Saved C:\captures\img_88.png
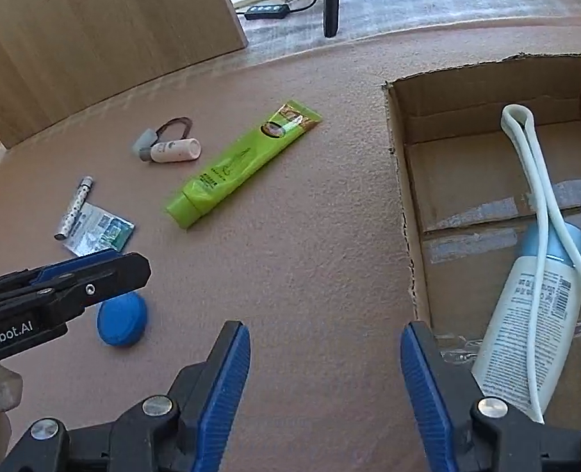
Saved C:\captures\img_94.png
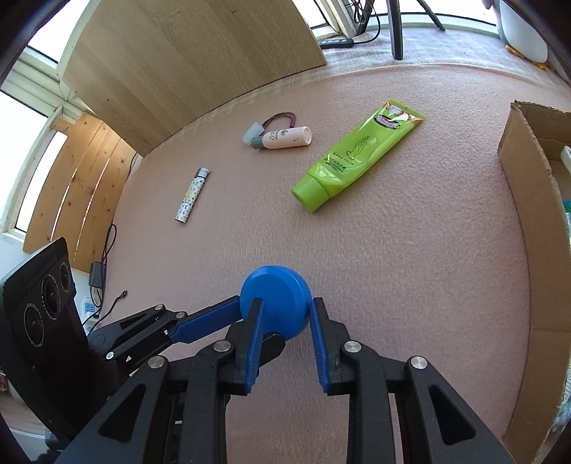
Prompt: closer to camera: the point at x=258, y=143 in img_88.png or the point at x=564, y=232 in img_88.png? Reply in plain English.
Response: The nearer one is the point at x=564, y=232 in img_88.png.

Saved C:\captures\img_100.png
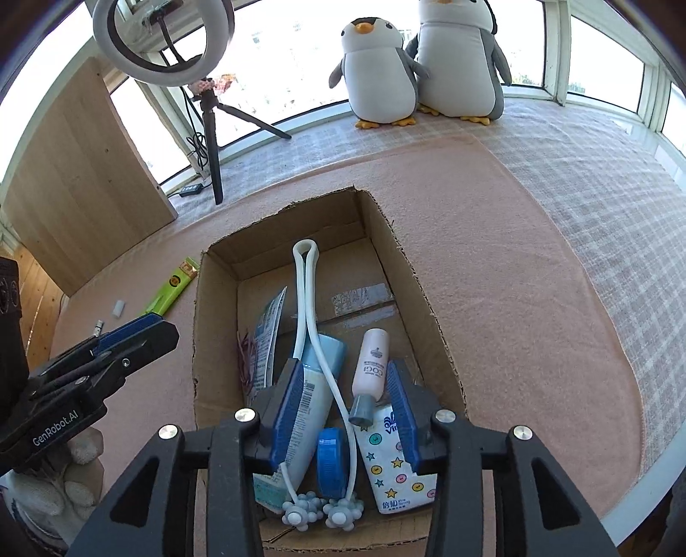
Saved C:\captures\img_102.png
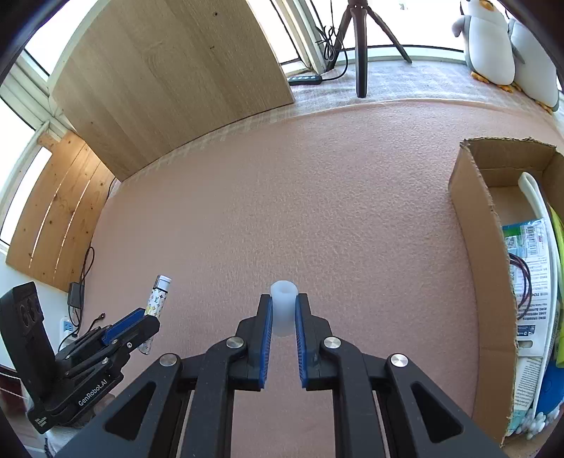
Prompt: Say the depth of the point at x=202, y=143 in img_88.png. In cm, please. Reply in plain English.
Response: About 38.5 cm from the camera.

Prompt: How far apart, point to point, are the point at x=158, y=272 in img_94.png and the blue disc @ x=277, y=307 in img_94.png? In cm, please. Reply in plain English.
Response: Close to 24.1 cm.

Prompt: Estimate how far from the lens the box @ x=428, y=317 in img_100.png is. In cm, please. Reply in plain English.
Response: 15.5 cm from the camera.

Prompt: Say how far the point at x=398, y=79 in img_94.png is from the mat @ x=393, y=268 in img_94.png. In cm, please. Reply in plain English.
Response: Straight line: 22.9 cm.

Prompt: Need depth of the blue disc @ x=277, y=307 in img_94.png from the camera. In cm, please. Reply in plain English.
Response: Around 12.8 cm.

